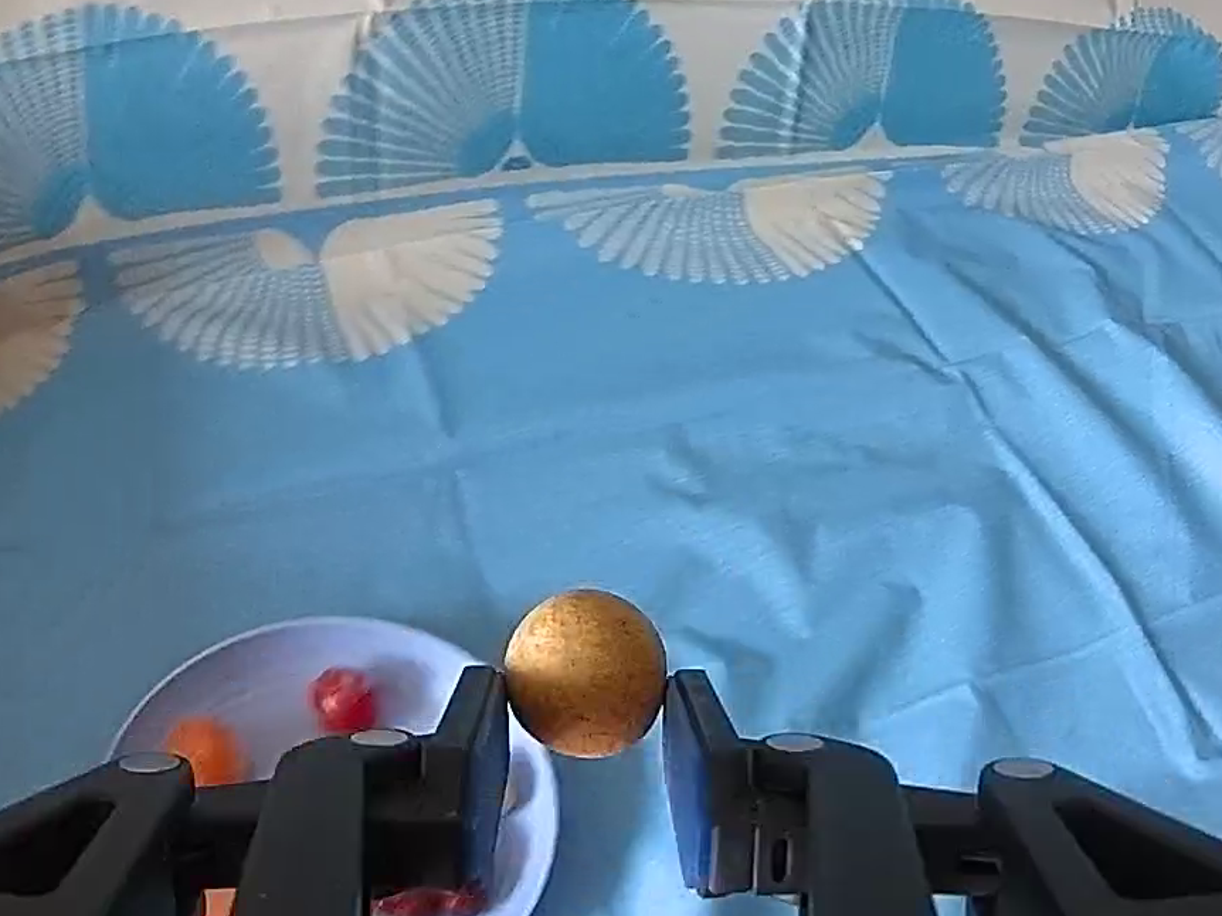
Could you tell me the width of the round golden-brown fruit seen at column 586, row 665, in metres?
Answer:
0.021m
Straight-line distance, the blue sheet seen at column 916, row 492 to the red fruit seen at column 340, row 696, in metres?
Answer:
0.323m
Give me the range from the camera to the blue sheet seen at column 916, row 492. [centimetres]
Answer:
56.2cm
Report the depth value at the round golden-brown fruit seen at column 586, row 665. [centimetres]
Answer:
13.6cm
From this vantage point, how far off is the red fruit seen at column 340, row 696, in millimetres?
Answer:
438mm
